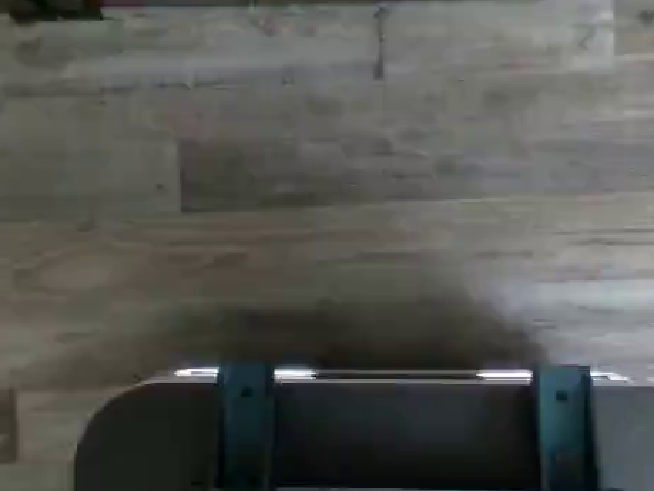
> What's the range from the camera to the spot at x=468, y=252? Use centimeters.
Close to 98.0 centimeters.
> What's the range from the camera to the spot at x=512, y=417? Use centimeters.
Close to 63.9 centimeters.
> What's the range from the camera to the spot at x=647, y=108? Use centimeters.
Close to 97.7 centimeters.
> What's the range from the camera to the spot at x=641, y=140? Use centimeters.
Close to 97.6 centimeters.
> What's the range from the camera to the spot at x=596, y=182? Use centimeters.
Close to 97.7 centimeters.
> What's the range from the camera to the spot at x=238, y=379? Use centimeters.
Close to 63.2 centimeters.
